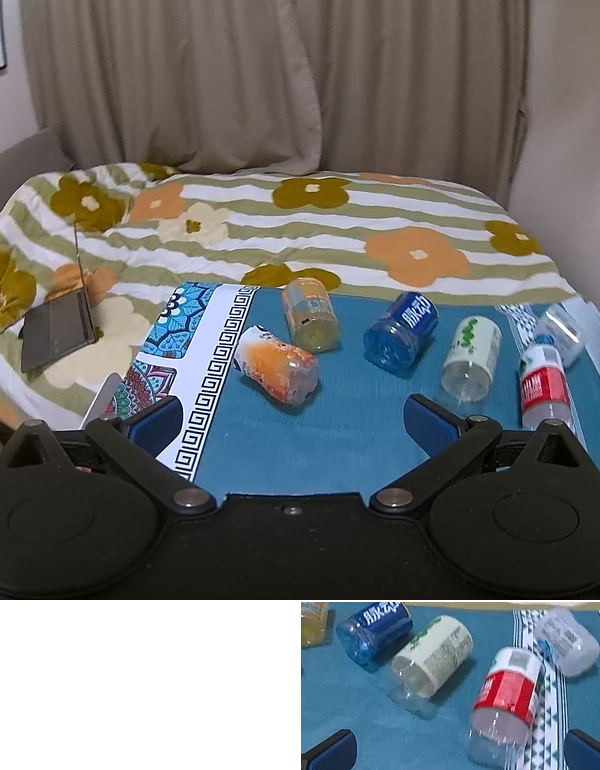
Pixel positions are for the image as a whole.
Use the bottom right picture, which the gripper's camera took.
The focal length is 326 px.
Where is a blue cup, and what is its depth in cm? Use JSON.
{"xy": [375, 632], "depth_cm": 39.0}
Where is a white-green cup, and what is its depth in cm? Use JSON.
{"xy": [431, 663], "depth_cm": 35.0}
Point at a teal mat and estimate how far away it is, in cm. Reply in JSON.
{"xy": [418, 750], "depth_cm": 34.2}
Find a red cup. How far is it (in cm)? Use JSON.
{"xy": [505, 704], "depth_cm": 31.0}
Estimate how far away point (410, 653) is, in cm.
35.1
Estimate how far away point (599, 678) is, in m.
0.41
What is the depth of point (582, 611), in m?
0.50
